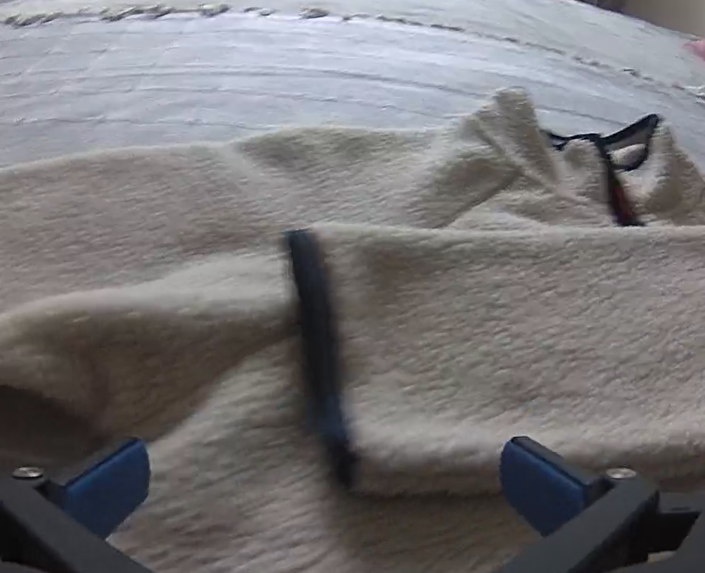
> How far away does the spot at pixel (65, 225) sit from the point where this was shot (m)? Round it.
Around 0.26 meters.
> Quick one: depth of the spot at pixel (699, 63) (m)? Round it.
Around 1.05 meters.
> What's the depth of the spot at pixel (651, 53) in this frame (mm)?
Around 979 millimeters.
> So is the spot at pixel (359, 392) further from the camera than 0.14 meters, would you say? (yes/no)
Yes.
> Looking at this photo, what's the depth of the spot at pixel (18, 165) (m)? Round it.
Around 0.29 meters.
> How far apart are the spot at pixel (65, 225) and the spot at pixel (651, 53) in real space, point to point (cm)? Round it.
Around 115 centimeters.
